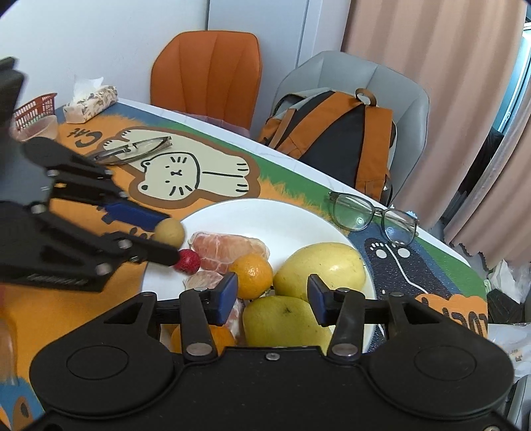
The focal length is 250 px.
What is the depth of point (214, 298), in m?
0.10
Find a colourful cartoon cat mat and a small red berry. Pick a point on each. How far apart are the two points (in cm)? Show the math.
Colourful cartoon cat mat: pixel (179, 176), depth ~ 34.0 cm
Small red berry: pixel (188, 260), depth ~ 21.0 cm
Offset across the image ~ 11.7 cm
Depth offset = 34.0 - 21.0 = 13.0 cm
Distance = sqrt(offset across the image**2 + depth offset**2) = sqrt(11.7**2 + 13.0**2) = 17.5 cm
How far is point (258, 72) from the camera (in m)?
0.80
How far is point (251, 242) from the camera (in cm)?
22.1
